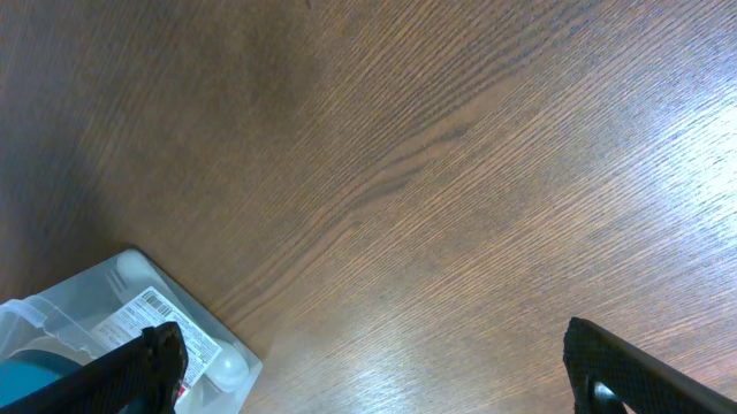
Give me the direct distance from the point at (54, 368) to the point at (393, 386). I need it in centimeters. 26.3 cm.
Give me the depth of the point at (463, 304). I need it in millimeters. 271 mm.
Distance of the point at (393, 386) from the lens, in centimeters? 32.1 cm.
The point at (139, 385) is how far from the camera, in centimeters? 7.8 cm.
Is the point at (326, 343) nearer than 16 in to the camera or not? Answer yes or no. Yes.
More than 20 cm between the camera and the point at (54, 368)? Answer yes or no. Yes.
